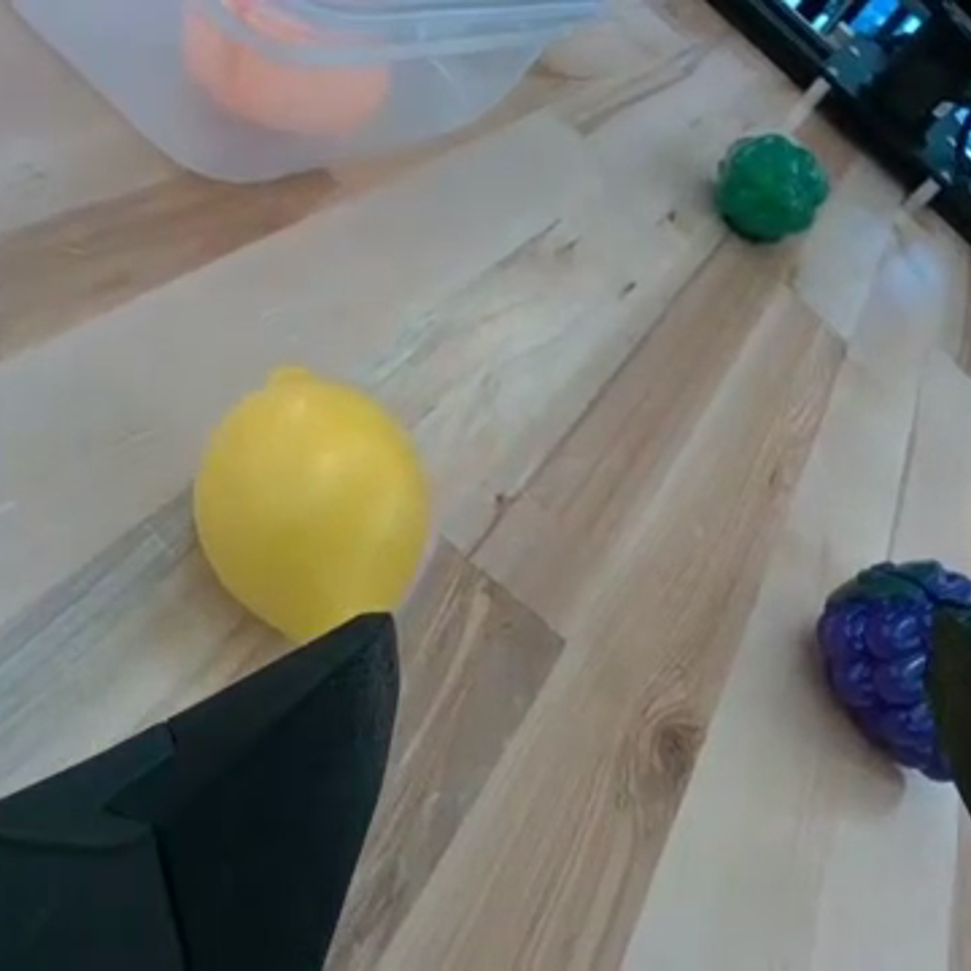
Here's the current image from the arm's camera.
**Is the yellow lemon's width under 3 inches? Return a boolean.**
True

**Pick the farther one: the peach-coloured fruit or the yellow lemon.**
The peach-coloured fruit, I'd say.

